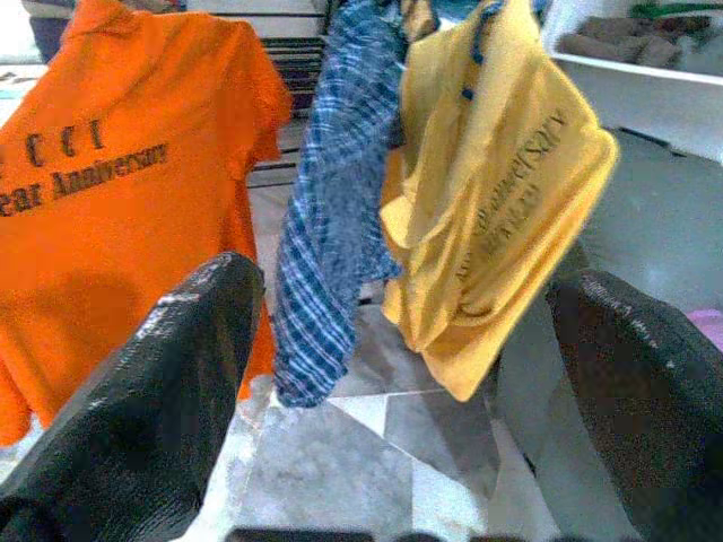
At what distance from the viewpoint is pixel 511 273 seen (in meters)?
0.49

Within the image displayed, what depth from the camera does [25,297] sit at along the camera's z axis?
43.4 cm

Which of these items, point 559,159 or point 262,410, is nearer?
point 559,159

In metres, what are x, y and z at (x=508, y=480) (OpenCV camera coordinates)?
(0.297, 0.430, 0.920)

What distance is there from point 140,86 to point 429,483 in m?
0.83

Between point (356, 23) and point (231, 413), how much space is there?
409 mm

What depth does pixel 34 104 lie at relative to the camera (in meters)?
0.38

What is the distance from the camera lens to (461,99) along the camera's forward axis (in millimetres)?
506

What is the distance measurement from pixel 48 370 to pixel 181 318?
51.2 cm

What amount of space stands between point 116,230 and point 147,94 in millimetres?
143

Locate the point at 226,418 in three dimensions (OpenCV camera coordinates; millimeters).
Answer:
(-24, 27, 80)

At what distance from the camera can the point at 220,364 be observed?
0.252ft

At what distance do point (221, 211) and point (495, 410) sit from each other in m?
0.77

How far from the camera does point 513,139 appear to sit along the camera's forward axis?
47.1 cm

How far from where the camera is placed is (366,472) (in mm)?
909

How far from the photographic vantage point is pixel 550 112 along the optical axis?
1.442 ft

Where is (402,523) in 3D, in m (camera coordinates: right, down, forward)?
(0.077, 0.470, 0.838)

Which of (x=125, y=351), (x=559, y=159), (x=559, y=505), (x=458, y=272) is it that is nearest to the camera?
(x=125, y=351)

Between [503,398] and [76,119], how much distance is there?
830mm

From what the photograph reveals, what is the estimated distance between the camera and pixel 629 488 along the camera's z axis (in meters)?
0.07

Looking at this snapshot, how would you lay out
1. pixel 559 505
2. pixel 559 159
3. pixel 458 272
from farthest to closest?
1. pixel 559 505
2. pixel 458 272
3. pixel 559 159

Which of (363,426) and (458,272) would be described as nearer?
(458,272)

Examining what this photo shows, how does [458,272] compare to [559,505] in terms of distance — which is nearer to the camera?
[458,272]
